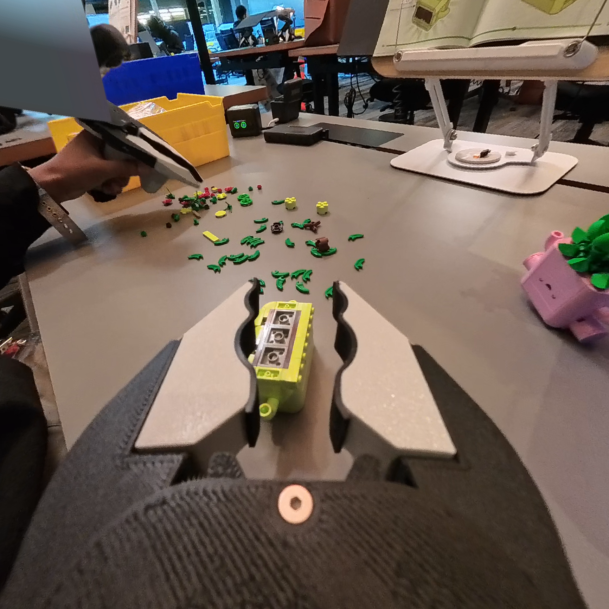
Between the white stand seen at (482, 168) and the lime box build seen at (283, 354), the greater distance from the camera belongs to the white stand.
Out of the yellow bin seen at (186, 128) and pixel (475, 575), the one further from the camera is the yellow bin seen at (186, 128).
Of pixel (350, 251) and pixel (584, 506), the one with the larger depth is pixel (350, 251).
